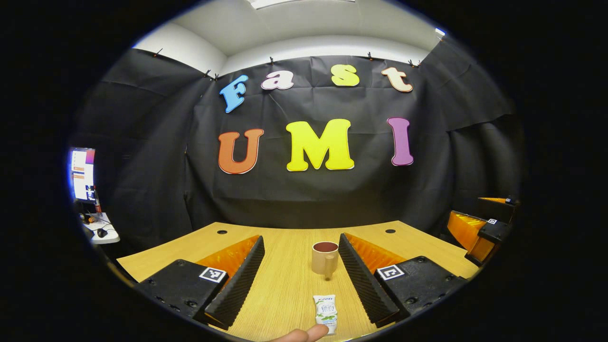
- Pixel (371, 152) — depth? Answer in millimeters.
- 709 millimeters
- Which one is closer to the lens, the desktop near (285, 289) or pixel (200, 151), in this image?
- The desktop near (285, 289)
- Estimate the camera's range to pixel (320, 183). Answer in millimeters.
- 736 millimeters
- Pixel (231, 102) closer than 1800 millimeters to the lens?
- Yes
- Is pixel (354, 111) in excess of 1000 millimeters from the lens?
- No
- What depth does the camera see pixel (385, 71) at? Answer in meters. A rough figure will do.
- 0.74 meters
